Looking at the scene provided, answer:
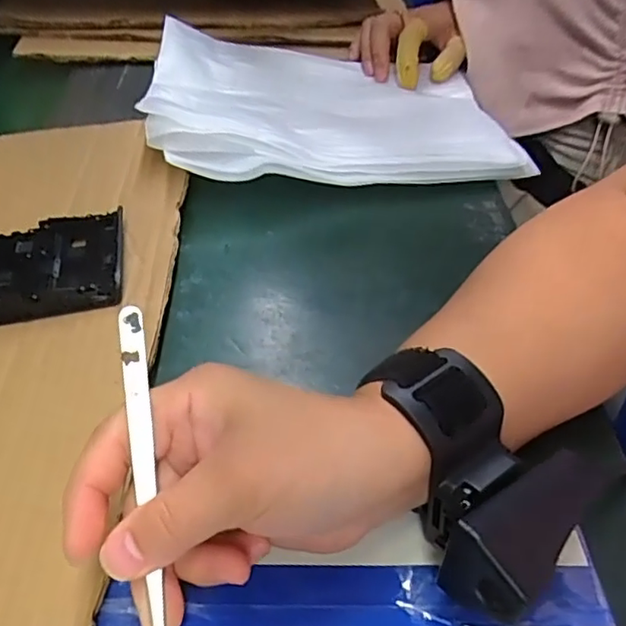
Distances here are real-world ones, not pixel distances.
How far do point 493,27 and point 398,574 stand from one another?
490 mm

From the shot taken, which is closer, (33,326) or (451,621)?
(451,621)

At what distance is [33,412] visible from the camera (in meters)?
0.264

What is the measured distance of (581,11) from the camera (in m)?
0.539

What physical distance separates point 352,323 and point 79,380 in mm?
148

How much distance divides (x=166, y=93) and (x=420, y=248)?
8.94 inches

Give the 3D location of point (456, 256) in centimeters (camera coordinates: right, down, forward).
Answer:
(8.8, -3.3, 37.8)

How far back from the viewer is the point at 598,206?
295mm

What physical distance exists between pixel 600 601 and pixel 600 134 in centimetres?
46.9

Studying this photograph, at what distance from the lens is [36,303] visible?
30.2cm

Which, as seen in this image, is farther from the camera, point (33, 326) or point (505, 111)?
point (505, 111)

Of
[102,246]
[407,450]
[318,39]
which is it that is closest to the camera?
[407,450]

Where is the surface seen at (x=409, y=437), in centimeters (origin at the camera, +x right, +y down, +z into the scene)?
(3.2, 4.2, 19.6)

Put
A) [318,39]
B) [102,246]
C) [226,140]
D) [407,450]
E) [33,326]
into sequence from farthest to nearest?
[318,39]
[226,140]
[102,246]
[33,326]
[407,450]

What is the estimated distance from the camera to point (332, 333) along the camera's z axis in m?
0.323

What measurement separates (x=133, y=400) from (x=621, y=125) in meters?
0.532

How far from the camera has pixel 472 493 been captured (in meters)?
0.204

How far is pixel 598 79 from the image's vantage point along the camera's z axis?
0.561m

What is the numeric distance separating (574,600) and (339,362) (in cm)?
14.8

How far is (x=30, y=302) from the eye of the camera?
30.1cm

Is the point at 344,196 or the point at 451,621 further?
the point at 344,196

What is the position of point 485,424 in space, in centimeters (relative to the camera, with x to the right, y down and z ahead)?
(6.1, 4.0, 21.2)

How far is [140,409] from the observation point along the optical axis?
19.3cm
